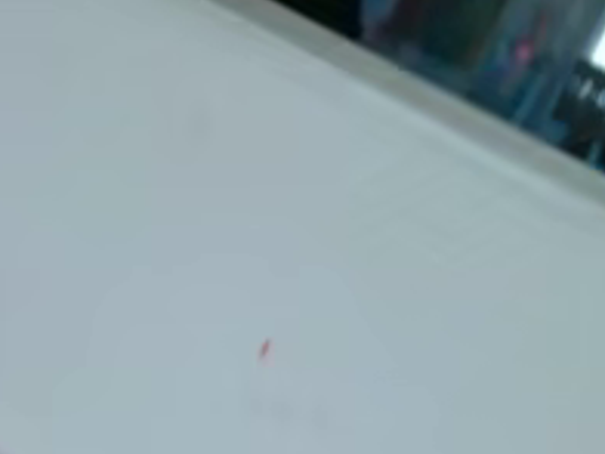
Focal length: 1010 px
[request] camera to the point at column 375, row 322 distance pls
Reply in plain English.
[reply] 68.3 centimetres or so.
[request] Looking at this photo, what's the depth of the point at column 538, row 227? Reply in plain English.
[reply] Approximately 64.2 centimetres.
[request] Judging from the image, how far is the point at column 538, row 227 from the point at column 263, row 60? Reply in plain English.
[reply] They're about 21.3 centimetres apart.
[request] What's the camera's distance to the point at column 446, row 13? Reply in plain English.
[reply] 68.6 centimetres or so.
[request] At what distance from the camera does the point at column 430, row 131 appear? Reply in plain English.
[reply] Somewhere near 65.9 centimetres.
